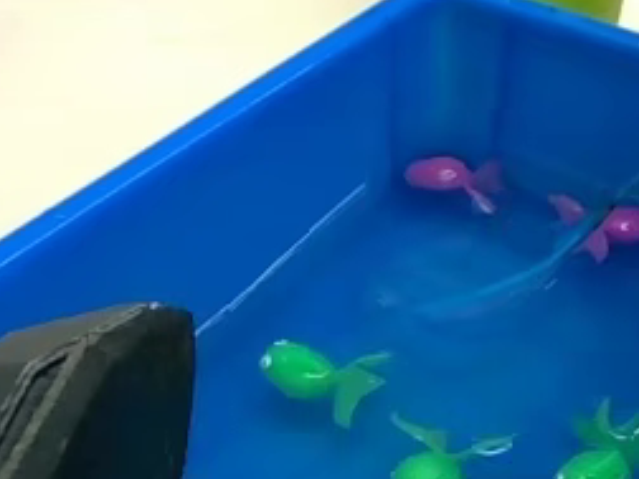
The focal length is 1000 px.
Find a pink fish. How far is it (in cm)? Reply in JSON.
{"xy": [439, 171], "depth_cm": 35.2}
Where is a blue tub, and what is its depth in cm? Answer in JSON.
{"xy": [559, 89], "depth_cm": 32.0}
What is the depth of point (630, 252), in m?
0.336
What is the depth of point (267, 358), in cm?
28.9
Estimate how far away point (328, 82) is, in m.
0.300
